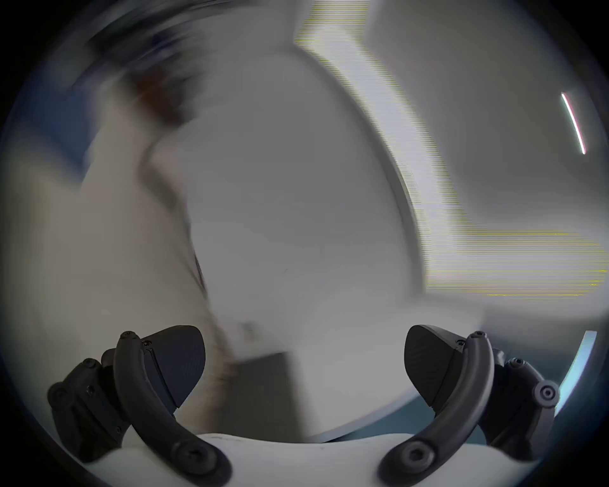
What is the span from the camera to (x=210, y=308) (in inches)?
47.56

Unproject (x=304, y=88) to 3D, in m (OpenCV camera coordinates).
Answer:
(0.006, -1.725, 1.515)

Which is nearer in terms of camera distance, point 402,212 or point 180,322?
point 180,322

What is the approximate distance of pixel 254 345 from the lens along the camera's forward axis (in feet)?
4.106

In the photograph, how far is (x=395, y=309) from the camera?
1.505 metres

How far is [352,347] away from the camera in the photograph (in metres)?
1.316

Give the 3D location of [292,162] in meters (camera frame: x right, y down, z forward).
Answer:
(-0.098, -0.687, 1.424)

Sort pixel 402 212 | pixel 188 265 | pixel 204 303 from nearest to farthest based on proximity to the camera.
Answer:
pixel 188 265
pixel 204 303
pixel 402 212

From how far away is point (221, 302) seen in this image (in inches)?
48.47

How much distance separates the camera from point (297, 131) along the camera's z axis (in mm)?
1458

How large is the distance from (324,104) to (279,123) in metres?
0.592

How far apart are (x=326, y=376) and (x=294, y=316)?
1.718 feet

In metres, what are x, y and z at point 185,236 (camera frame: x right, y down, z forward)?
(-0.781, -0.048, 1.015)

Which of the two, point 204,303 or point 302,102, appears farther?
point 302,102

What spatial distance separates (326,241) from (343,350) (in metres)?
0.915

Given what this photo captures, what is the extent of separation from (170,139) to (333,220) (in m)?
1.302

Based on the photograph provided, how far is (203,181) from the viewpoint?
1262 millimetres

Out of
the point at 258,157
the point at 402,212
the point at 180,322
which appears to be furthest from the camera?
the point at 402,212

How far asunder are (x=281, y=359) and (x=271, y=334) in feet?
0.697

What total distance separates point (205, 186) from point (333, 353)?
1696 millimetres

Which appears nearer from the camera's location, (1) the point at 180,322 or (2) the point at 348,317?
(1) the point at 180,322

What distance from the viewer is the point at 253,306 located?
127.8 centimetres

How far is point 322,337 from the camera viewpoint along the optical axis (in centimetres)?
136.1
